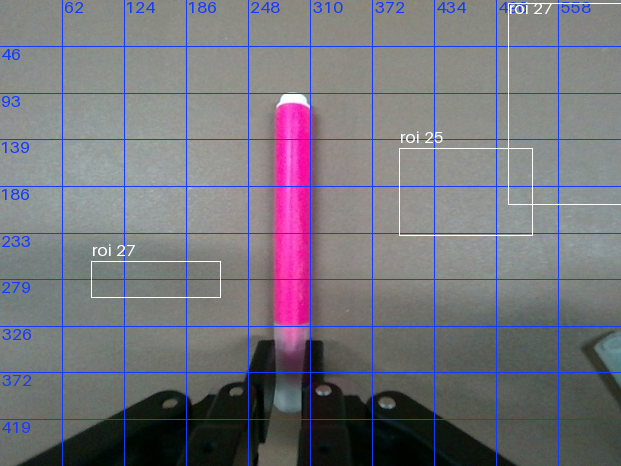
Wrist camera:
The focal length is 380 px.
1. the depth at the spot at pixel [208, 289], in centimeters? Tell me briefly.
Close to 16.7 cm.
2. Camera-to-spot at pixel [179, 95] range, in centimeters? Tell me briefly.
17.1 cm or so.
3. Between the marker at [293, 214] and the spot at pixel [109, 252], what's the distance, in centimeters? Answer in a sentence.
They're about 8.9 cm apart.
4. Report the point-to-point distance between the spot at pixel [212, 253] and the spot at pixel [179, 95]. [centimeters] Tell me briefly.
Approximately 7.4 cm.
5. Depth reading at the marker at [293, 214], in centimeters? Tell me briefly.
14.8 cm from the camera.
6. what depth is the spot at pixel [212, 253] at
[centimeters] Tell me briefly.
About 16.7 cm.
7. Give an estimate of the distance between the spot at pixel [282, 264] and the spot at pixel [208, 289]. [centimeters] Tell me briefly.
Around 4.1 cm, point to point.
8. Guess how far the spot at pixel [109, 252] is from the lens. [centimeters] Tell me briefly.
Roughly 17.0 cm from the viewpoint.
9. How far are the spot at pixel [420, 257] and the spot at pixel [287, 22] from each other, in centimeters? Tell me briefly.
12.1 cm or so.
